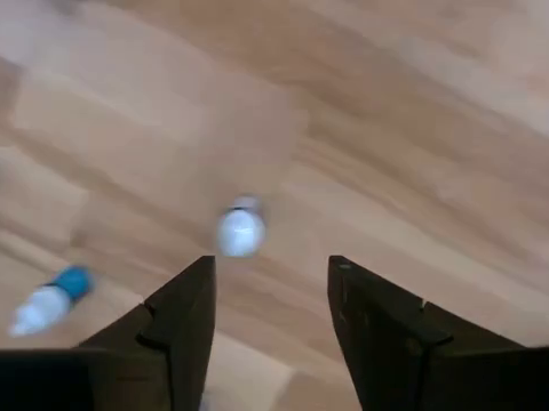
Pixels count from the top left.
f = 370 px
**Sweeping your eyes across this photo in one direction, from which side, right or left, should you start so that the tiny white-capped bottle at <240, 232> is seen before the small bottle at <55, 297>?**
Right

**To widen the gap between the tiny white-capped bottle at <240, 232> and the small bottle at <55, 297> by nudging only the small bottle at <55, 297>, which side of the small bottle at <55, 297> do you touch, right or left, in the camera's view?**
Right

